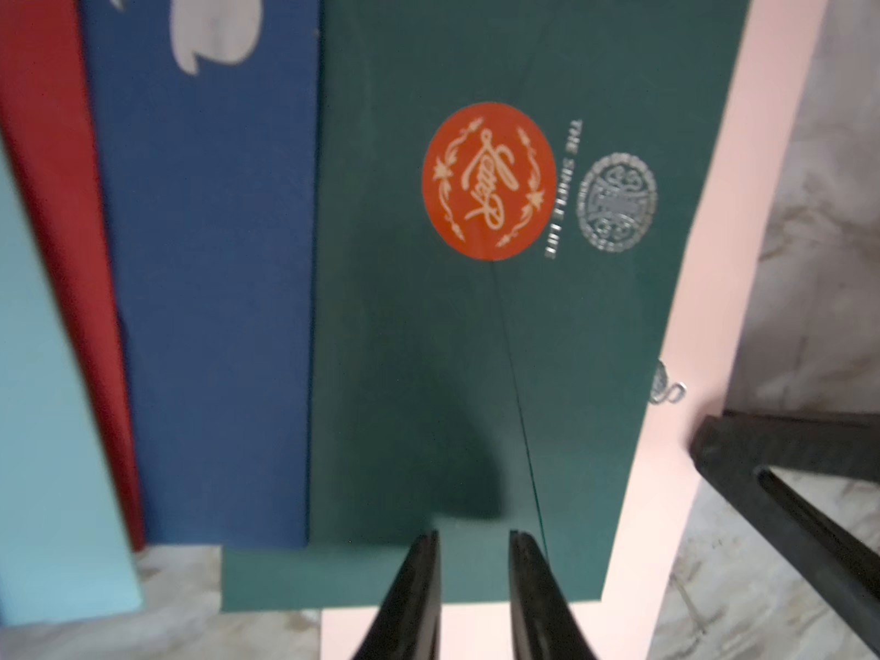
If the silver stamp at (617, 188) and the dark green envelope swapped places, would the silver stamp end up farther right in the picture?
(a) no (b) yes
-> (a) no
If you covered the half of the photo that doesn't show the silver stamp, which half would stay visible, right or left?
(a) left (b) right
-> (b) right
